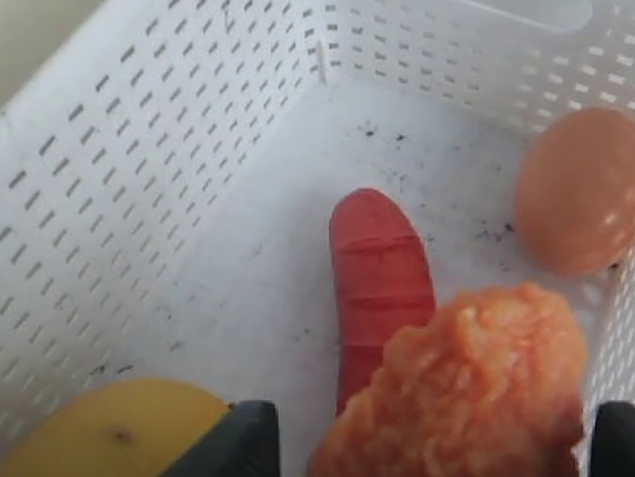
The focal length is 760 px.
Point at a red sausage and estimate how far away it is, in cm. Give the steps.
Location: (375, 283)
Edges: (338, 302), (435, 298)
Size in pixels = √((435 - 338)² + (302 - 298)²) = 97 px
Actual size ≈ 2.7 cm
Distance = focal length × actual size / size in pixels = 760 × 2.7 / 97 = 21.2 cm
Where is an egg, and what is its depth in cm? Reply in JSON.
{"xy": [588, 190], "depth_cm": 21.3}
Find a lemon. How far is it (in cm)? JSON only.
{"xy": [89, 468], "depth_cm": 15.2}
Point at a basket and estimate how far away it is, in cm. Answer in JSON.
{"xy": [174, 140], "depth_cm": 20.7}
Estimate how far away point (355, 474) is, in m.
0.10
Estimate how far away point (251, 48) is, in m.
0.23
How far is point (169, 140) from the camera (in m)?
0.20
